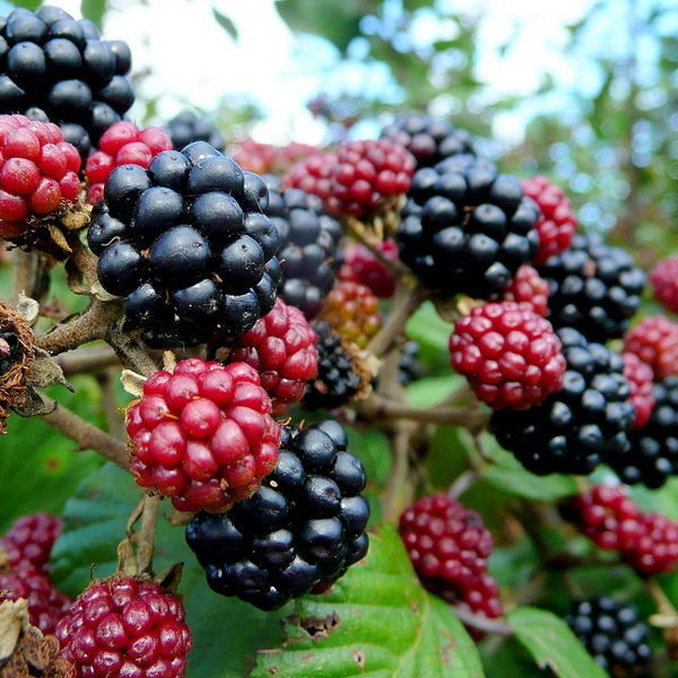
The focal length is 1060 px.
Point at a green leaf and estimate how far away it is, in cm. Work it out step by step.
Location: (373, 627)
Opposite edges: (258, 654), (457, 620)
Span in the image = sqrt((457 - 258)**2 + (654 - 620)**2) = 202 px
True span ~ 2.5 cm
Depth = focal length * true span / span in the image = 1060 * 2.5 / 202 = 13.1 cm
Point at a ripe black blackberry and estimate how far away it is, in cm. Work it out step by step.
Location: (188, 245)
Opposite edges: (154, 159), (222, 333)
Span in the image = sqrt((222 - 154)**2 + (333 - 159)**2) = 187 px
True span ~ 1.9 cm
Depth = focal length * true span / span in the image = 1060 * 1.9 / 187 = 10.8 cm
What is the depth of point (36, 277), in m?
0.132
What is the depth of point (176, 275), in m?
0.104
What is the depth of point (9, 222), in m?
0.109
